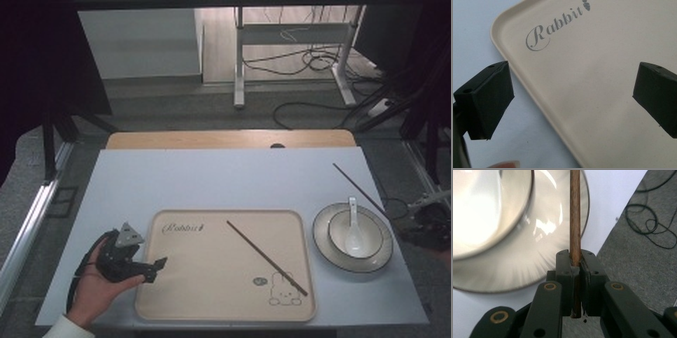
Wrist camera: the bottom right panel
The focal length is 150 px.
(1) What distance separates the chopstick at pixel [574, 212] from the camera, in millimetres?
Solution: 102 millimetres
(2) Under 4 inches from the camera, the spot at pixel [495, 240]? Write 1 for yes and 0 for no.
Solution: 0
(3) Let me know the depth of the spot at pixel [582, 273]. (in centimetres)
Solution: 8.6 centimetres
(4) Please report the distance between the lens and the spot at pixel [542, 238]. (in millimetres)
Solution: 166 millimetres
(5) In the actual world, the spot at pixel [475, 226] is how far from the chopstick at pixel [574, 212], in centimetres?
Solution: 10.8 centimetres
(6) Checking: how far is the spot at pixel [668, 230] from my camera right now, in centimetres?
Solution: 91.5 centimetres
